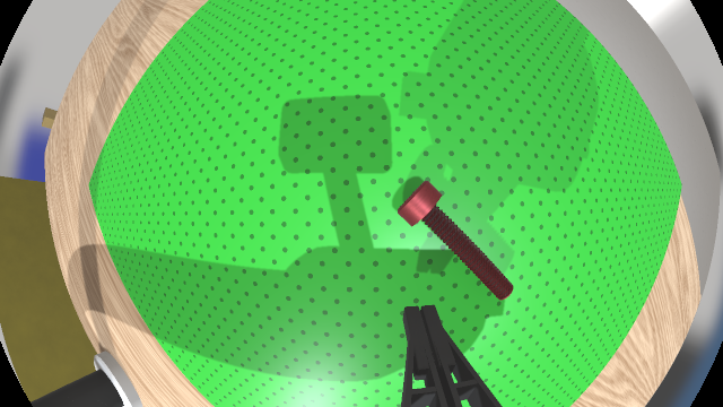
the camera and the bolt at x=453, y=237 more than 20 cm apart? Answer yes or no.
No.
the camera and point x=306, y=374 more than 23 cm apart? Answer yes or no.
No.
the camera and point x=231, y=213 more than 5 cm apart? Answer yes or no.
Yes.
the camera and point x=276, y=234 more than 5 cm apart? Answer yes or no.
Yes.
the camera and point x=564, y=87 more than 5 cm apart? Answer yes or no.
Yes.
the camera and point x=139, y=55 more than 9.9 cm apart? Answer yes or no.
Yes.
